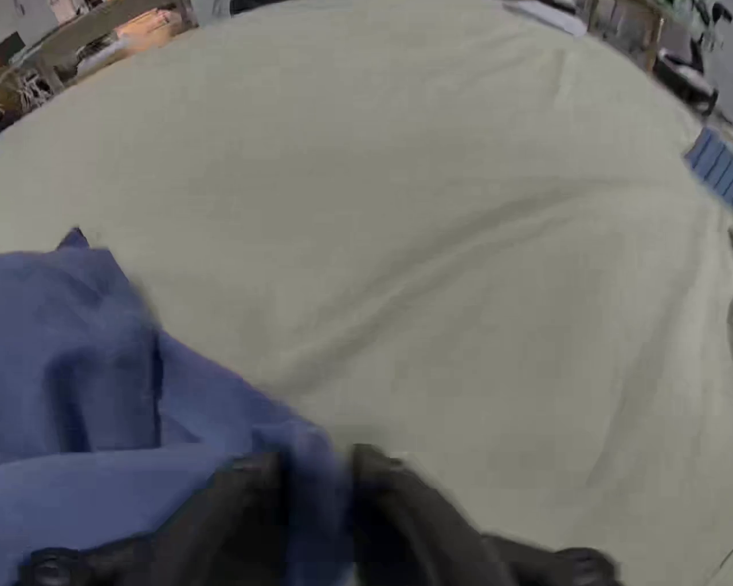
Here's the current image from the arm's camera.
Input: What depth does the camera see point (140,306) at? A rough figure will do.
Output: 0.12 m.
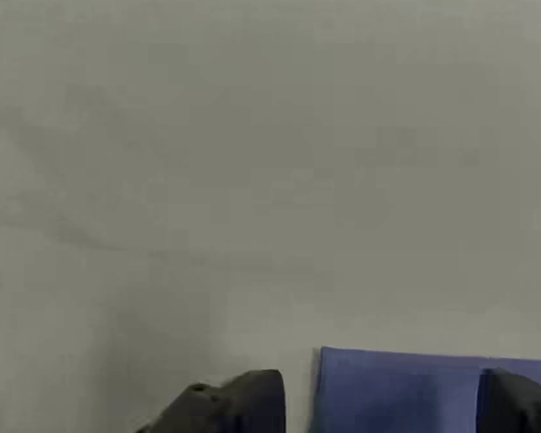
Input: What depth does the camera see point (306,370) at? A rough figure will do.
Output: 0.13 m.
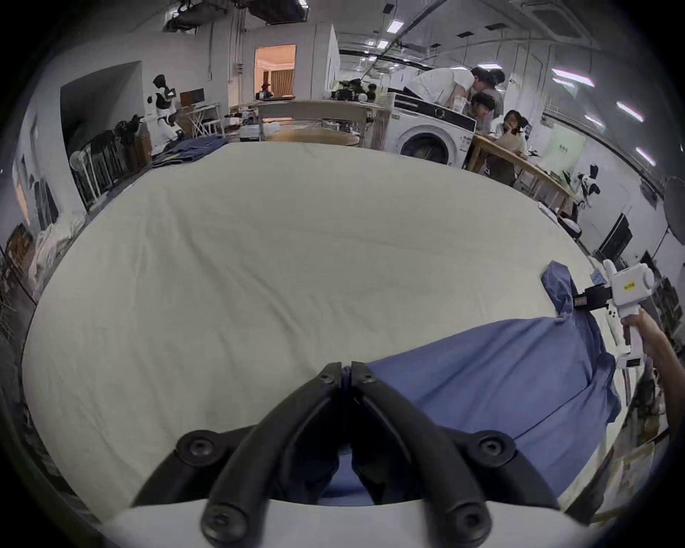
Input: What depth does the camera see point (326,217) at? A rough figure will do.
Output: 0.32 m.
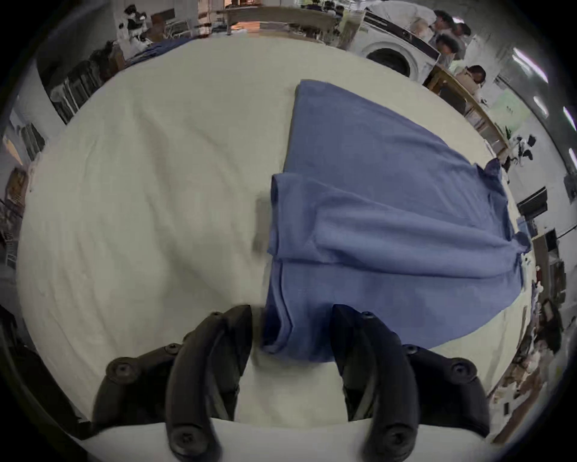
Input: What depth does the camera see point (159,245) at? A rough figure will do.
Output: 0.10 m.
